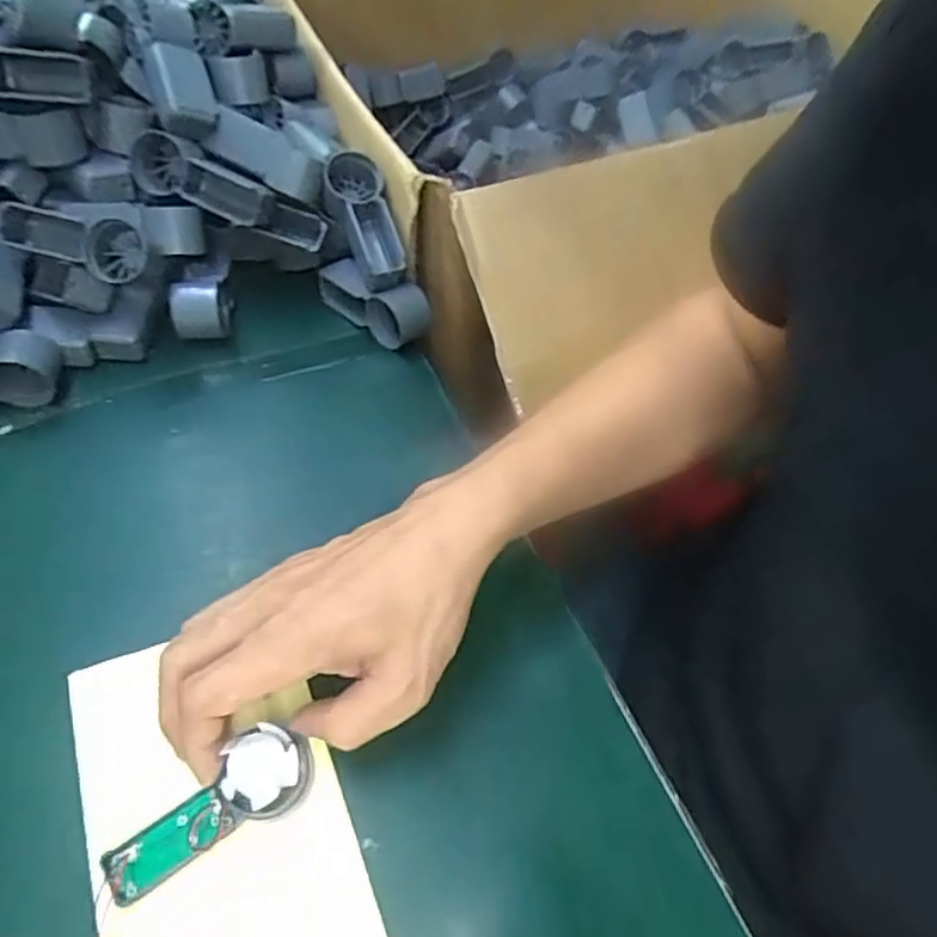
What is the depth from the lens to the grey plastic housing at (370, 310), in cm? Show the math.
Edge pixels: (329, 264), (424, 335)
Physical size parallel to the image plane ~ 8.6 cm
Size in the image = sqrt((424 - 329)**2 + (335 - 264)**2) = 119 px
Focal length ~ 710 px
Depth = focal length * physical size / size in the image = 710 * 8.6 / 119 = 51.3 cm
